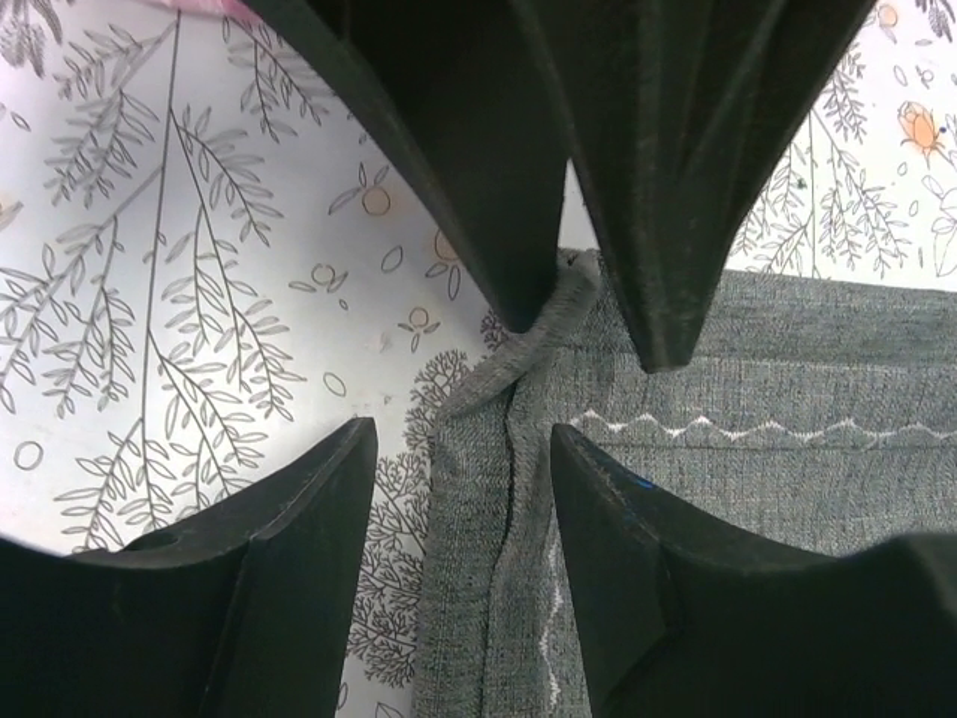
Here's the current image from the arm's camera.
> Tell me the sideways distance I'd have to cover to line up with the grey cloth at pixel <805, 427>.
10.5 cm to the right
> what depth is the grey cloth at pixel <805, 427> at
17.9 cm
